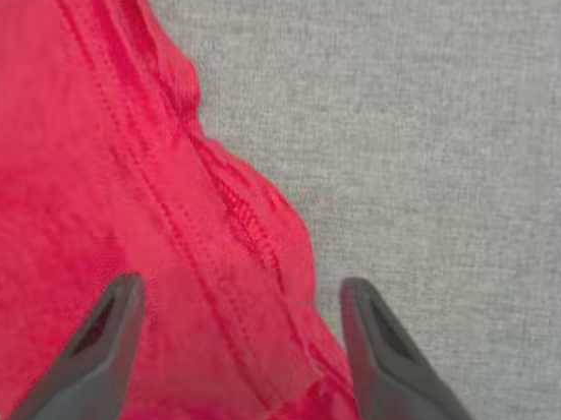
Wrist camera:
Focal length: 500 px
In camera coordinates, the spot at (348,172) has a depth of 17 centimetres.
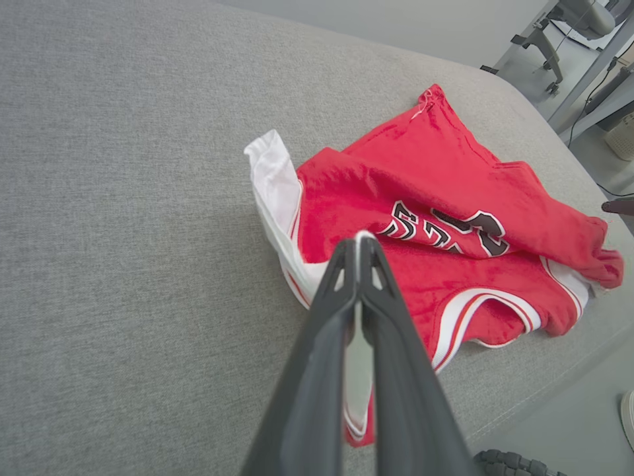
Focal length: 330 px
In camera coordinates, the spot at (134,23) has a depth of 29 centimetres.
